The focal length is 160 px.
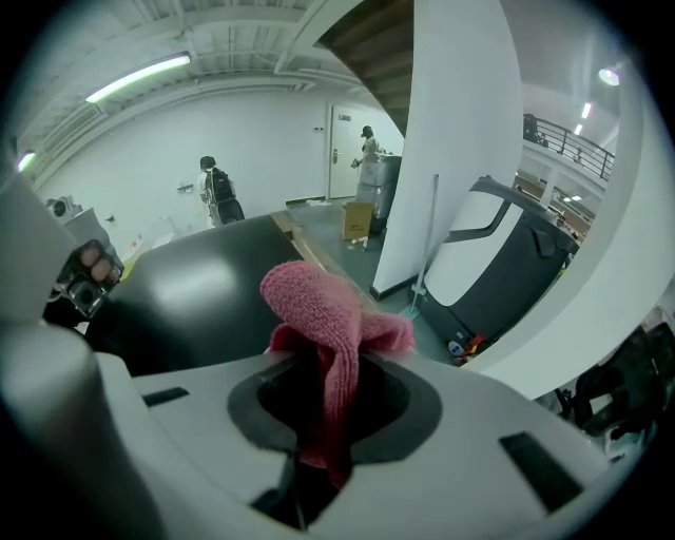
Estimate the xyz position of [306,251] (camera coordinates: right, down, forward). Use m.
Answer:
(-0.379, -0.220, 2.101)

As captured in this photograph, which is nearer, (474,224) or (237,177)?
(474,224)

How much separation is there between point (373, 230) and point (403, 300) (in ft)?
4.028

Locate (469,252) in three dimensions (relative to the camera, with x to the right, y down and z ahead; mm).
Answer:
(823, -94, 798)

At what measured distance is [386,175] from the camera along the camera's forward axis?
1886 millimetres

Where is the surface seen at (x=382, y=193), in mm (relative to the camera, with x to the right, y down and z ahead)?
(655, -1026, 2029)

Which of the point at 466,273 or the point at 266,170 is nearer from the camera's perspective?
the point at 466,273

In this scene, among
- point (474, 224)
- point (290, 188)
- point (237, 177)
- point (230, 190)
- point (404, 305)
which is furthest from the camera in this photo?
point (290, 188)

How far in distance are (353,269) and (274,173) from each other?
257.7 cm

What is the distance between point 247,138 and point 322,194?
6.485ft

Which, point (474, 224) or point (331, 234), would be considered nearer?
point (474, 224)

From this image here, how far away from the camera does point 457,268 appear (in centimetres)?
89.5

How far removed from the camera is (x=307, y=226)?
2565 millimetres

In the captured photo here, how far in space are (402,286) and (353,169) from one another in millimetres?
3322

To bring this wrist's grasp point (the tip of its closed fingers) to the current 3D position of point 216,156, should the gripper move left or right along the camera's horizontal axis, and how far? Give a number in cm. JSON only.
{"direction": "left", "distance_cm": 206.3}

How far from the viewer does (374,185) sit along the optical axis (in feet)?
6.633

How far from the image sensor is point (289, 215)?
304.2 cm

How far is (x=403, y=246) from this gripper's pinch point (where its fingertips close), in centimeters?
111.8

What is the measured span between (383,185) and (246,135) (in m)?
2.539

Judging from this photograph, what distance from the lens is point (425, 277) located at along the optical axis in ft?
3.917

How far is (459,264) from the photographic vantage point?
2.877 ft

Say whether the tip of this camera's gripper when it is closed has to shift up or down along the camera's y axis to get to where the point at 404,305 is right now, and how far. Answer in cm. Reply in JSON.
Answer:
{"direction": "down", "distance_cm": 28.1}

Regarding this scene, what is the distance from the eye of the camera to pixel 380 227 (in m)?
2.241

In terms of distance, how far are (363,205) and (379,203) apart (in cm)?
35.3

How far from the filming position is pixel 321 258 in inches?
73.96

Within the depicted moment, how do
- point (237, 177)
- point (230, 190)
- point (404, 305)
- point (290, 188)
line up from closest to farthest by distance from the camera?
1. point (404, 305)
2. point (230, 190)
3. point (237, 177)
4. point (290, 188)

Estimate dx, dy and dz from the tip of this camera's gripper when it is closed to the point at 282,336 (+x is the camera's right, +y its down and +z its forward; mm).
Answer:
(-26, -9, -13)
